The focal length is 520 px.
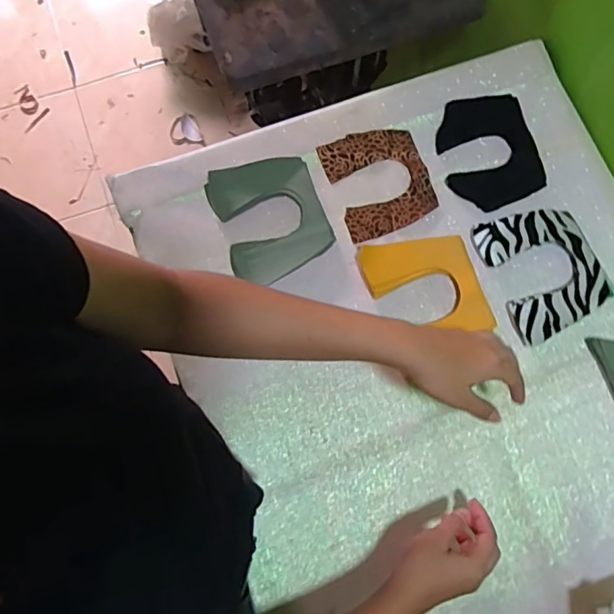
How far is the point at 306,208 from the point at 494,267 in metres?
0.243

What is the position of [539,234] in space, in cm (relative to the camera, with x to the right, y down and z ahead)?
(28.7, -8.9, 63.8)

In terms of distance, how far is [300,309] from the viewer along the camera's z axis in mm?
427

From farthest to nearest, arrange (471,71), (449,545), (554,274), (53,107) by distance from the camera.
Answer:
(53,107) → (471,71) → (554,274) → (449,545)

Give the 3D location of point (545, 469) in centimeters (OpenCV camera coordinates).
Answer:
(27.2, 18.5, 59.0)

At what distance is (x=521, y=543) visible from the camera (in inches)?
22.54

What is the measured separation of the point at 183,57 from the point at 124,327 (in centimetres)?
138.8

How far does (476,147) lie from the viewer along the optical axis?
0.680 meters

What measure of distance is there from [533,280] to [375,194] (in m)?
0.222

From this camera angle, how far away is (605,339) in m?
0.609

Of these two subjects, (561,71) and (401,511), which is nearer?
(401,511)

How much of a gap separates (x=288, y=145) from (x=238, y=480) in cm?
41.7

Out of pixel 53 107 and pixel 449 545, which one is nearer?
pixel 449 545

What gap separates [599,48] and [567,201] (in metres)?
0.183

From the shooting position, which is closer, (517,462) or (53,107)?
(517,462)

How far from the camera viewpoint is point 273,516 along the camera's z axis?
0.579m

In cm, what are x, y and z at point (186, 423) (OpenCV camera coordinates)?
(-11.5, 11.2, 49.6)

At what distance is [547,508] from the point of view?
1.901 ft

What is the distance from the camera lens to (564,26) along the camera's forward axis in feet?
2.253

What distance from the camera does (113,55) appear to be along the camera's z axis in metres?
1.647

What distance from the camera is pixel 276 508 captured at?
0.581 m

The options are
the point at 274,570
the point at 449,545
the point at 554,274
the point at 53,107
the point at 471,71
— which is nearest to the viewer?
the point at 449,545

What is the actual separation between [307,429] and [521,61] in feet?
1.884
